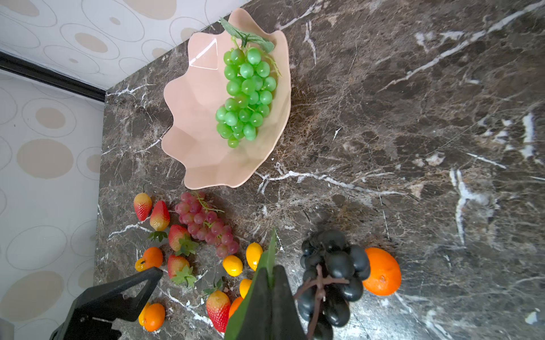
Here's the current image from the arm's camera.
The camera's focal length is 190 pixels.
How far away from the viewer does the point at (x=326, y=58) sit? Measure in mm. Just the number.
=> 277
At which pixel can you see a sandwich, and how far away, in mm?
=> sandwich not found
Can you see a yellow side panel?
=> nope
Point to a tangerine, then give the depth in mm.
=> (x=381, y=272), 197 mm
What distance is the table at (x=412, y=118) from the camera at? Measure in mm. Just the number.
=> 221
